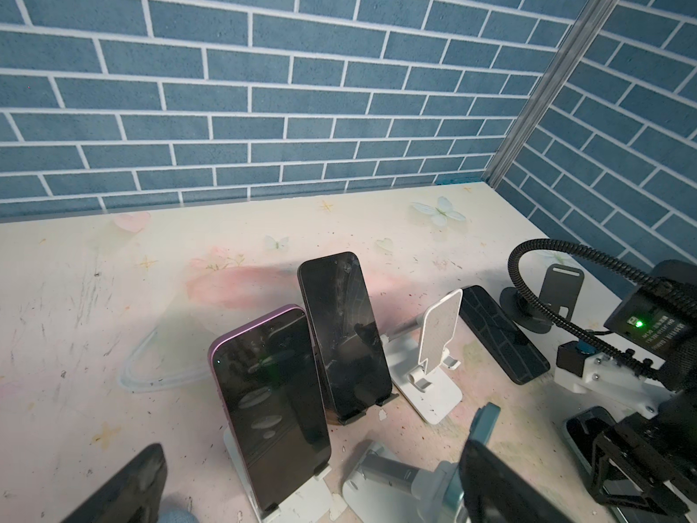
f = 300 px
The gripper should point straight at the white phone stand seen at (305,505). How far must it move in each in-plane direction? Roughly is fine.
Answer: Needs 0 centimeters to the left and 21 centimeters down to point at the white phone stand seen at (305,505).
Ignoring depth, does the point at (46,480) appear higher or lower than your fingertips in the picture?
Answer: In the picture, the point at (46,480) appears lower than the fingertips.
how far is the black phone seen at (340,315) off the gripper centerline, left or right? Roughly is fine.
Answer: For the black phone seen at (340,315): 3 centimeters to the right.
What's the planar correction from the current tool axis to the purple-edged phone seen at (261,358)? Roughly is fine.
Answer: Aligning the claw with the purple-edged phone seen at (261,358) in the tool frame takes 3 centimeters to the left and 4 centimeters down.
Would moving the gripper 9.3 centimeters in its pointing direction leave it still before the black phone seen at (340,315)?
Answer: Yes
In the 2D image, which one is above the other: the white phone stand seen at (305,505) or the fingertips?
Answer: The fingertips appear above the white phone stand seen at (305,505) in the 2D image.
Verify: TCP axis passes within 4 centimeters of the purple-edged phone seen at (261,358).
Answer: No
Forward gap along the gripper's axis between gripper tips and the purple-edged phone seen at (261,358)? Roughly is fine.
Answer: Still 10 centimeters.
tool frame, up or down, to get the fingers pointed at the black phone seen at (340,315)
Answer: In the gripper's own frame, the vertical direction toward the black phone seen at (340,315) is down.
